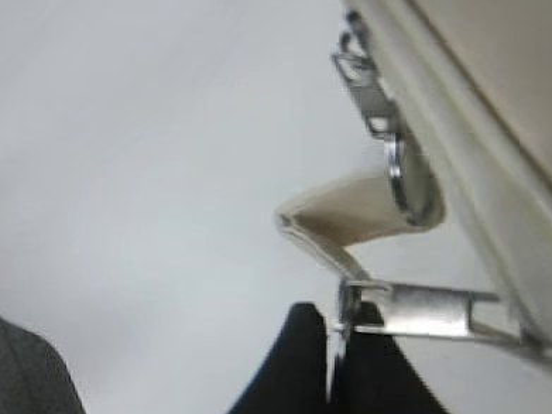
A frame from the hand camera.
Operator: does the point at (236, 64) sit further than 10 centimeters away from the lens
Robot: yep
Operator: Is distance camera to the point at (112, 413) smaller than 33 centimeters?
Robot: yep
Operator: How far into the scene is the point at (246, 164), counting from the camera? (in centimeters) Tell me briefly.
Robot: Estimated at 22.4 centimeters.
Operator: Please give distance of the point at (153, 372) from the point at (236, 64). (in centimeters) Tell me briefly.
Robot: About 10.5 centimeters, straight-line.
Operator: camera to the point at (525, 377) distance pls
(in centimeters) Tell me briefly.
Robot: The depth is 16.7 centimeters.
Operator: Is the gap between the camera and the point at (69, 146) smaller than 34 centimeters?
Robot: yep
